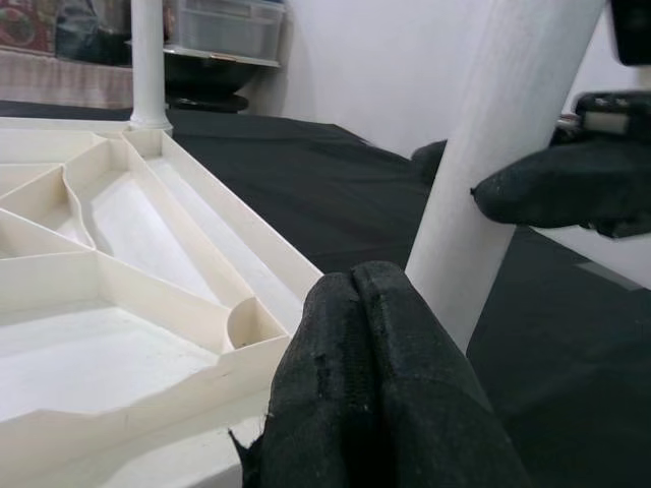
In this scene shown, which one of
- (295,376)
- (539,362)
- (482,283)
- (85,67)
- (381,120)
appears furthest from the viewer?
(85,67)

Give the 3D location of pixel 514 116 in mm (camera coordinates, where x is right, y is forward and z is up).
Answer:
(61, 140, 42)

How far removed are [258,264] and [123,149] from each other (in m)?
0.267

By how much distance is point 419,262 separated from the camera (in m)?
0.172

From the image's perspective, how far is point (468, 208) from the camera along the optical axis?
0.153 m

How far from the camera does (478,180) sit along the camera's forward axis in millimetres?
150

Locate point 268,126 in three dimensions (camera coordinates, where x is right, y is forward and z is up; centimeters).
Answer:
(-13.4, 83.1, 23.0)

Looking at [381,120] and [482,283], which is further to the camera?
[381,120]

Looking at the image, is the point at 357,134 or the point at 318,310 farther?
the point at 357,134

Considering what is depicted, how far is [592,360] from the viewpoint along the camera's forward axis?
0.312m

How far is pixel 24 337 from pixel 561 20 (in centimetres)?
27.6

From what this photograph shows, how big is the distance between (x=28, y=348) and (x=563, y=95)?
265 millimetres

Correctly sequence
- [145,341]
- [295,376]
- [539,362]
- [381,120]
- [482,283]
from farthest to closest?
[381,120] → [539,362] → [145,341] → [482,283] → [295,376]

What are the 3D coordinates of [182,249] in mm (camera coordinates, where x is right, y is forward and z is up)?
(-114, 309, -6)

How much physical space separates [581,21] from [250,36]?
3.405 ft

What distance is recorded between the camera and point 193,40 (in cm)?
97.3

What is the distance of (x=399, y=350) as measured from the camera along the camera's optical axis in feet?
0.207

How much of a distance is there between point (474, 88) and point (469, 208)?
0.139 ft

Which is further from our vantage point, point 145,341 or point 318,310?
point 145,341

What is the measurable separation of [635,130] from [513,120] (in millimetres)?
57

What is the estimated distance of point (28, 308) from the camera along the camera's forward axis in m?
0.231

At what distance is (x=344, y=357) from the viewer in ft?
0.208

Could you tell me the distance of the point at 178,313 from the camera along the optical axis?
232mm
